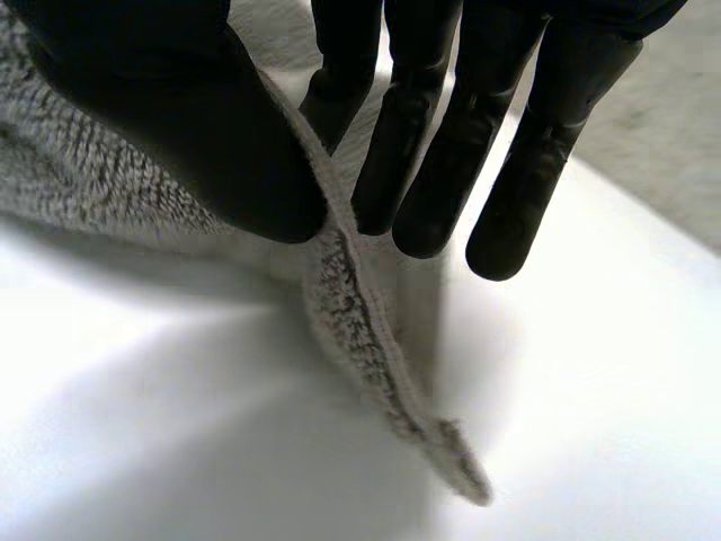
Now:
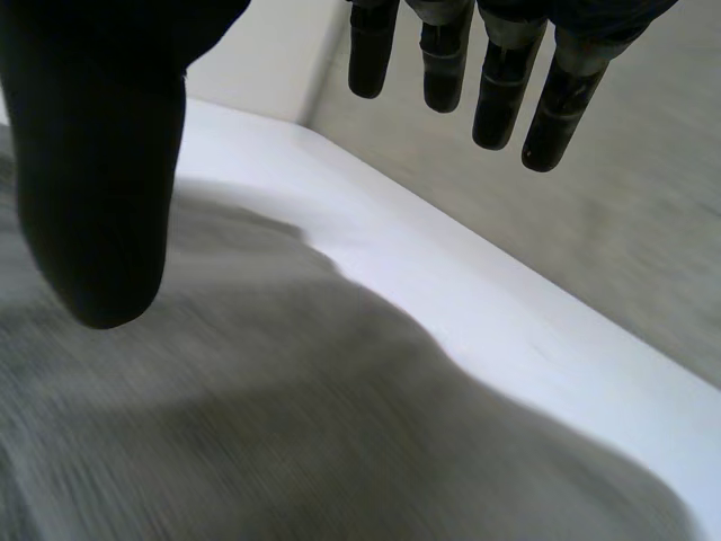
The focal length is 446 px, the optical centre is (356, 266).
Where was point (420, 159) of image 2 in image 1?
out of view
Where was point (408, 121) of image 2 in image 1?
out of view
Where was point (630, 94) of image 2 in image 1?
out of view
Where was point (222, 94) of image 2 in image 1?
out of view
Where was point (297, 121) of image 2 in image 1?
out of view
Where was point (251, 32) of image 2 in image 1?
out of view
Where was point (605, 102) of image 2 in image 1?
out of view
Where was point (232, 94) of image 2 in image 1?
out of view
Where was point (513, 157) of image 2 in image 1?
out of view
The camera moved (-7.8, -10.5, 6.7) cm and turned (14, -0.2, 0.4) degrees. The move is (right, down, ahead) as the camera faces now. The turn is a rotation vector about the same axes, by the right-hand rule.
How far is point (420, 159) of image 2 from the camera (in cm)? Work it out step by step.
In image 1: out of view, so can't triangulate
Depth by eye ≈ 75.6 cm
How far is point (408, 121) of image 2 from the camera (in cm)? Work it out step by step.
In image 1: out of view, so can't triangulate
Depth by eye ≈ 77.0 cm
